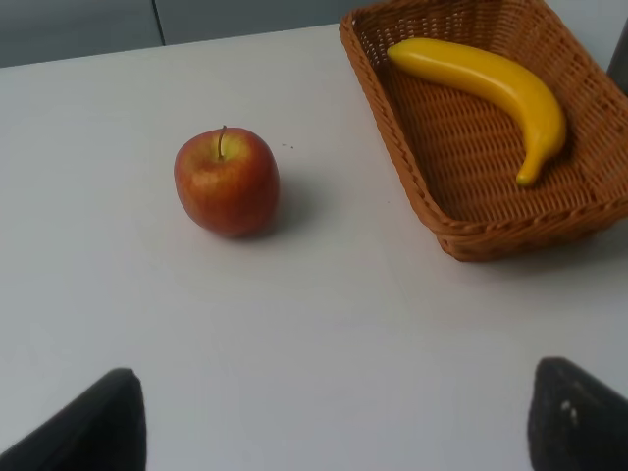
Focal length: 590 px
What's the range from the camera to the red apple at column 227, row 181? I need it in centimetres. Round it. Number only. 41
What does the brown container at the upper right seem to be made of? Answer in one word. Wicker
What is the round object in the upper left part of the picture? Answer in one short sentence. It is a red apple.
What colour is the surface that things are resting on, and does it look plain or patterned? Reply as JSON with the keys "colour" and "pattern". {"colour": "white", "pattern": "plain"}
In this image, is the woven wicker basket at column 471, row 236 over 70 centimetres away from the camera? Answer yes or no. no
